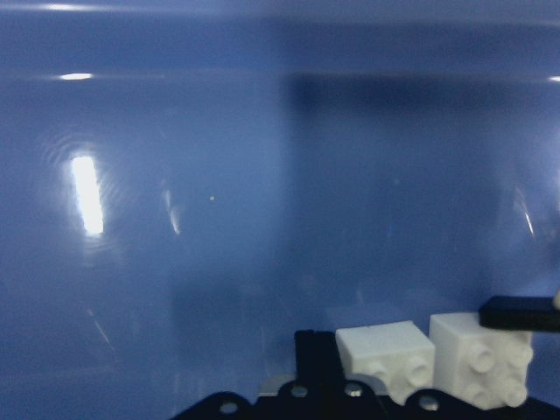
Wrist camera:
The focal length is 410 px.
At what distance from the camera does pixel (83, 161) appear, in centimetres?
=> 13.3 cm
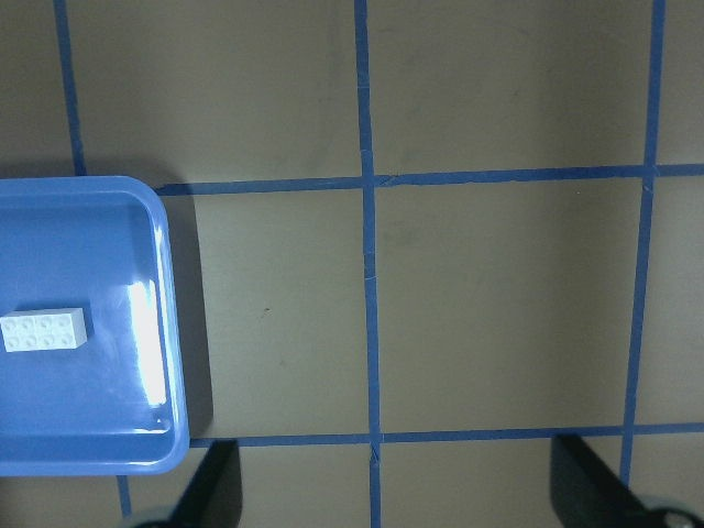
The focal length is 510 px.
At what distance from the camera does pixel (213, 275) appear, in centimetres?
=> 45.5 cm
